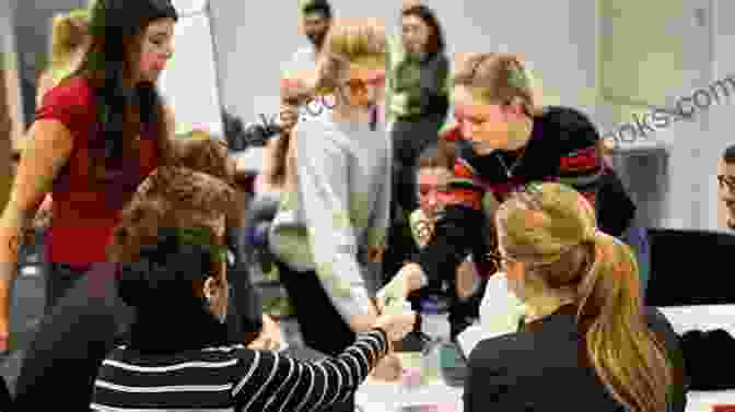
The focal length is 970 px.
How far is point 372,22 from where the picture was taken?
2.54m

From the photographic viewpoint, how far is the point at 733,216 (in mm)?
2670

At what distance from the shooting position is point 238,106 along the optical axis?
6457 mm

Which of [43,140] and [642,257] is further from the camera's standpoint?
[642,257]

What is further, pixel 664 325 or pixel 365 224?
pixel 365 224

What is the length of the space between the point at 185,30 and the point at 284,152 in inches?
90.0

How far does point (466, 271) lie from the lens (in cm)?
256

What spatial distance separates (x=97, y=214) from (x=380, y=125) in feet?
2.80

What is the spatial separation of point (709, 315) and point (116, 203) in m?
1.42

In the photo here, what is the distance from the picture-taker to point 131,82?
7.04ft

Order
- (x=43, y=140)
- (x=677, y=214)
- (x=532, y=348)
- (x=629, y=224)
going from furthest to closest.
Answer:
1. (x=677, y=214)
2. (x=629, y=224)
3. (x=43, y=140)
4. (x=532, y=348)

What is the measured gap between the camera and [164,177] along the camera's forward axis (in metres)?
1.64

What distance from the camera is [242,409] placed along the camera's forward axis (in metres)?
1.49

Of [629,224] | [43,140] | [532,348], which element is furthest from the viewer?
[629,224]

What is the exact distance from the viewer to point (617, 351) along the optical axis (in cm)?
152

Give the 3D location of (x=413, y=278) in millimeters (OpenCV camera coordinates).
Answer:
(111, 173, 2320)

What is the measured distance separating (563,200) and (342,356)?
18.4 inches

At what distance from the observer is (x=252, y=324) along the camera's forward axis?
7.18 feet

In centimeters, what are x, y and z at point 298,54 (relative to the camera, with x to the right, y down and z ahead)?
(-39, -85, 540)

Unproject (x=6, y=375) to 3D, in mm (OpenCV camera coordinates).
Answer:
(-1458, 684, 3912)

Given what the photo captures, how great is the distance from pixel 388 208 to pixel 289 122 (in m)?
0.47

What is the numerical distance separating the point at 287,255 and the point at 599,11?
419 cm

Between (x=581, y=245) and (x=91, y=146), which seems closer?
(x=581, y=245)
